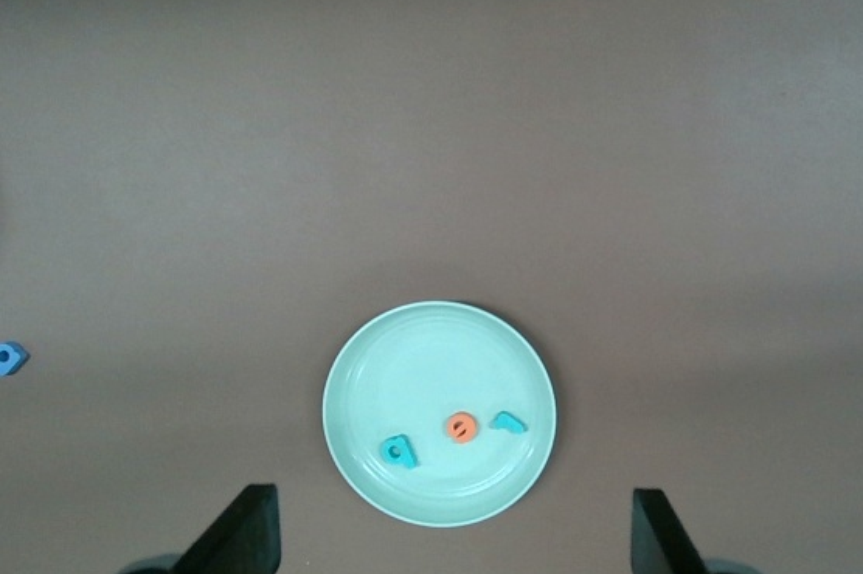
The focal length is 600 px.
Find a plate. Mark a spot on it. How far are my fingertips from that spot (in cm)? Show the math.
Where the fingertips would meet: pixel (460, 501), depth ~ 16.4 cm
Plate: pixel (432, 369), depth ~ 52.1 cm
Forward = object depth - fingertip depth = 52.1 - 16.4 = 35.7 cm
Right of the fingertips ~ -4.8 cm
Down from the fingertips ~ 1.5 cm
Straight-line distance = sqrt(forward**2 + right**2 + down**2) = sqrt(35.7**2 + (-4.8)**2 + 1.5**2) = 36.1 cm
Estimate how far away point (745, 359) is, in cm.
51.2
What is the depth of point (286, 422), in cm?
53.7
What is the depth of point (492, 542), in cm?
54.4
